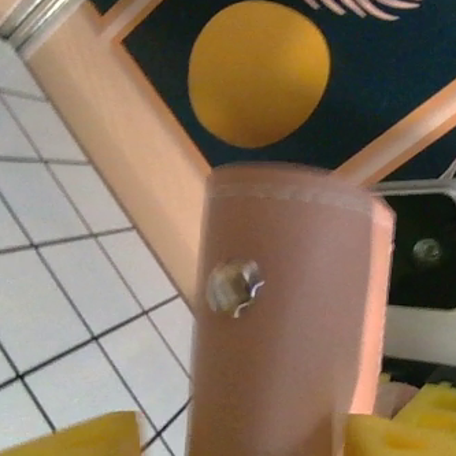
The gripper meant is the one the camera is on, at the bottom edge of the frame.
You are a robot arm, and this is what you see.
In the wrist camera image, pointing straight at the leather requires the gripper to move up.
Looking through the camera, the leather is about 9cm away.
